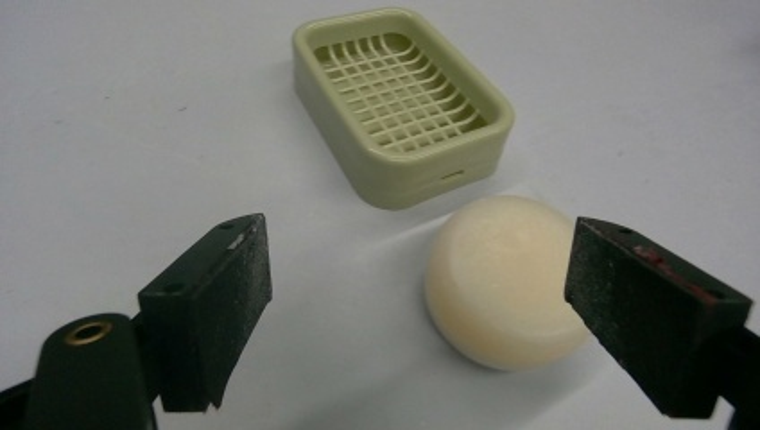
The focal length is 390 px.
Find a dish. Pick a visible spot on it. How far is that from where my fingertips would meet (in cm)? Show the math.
Where the fingertips would meet: at (413, 241), depth ~ 11.4 cm
Dish: at (400, 101), depth ~ 21.5 cm
Ahead = object depth - fingertip depth = 21.5 - 11.4 = 10.1 cm
Right of the fingertips ~ 0.2 cm
Down from the fingertips ~ -7.1 cm
Distance = sqrt(ahead**2 + right**2 + down**2) = sqrt(10.1**2 + 0.2**2 + (-7.1)**2) = 12.3 cm
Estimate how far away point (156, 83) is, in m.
0.23
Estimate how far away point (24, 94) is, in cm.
21.5
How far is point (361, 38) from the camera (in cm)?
23.8
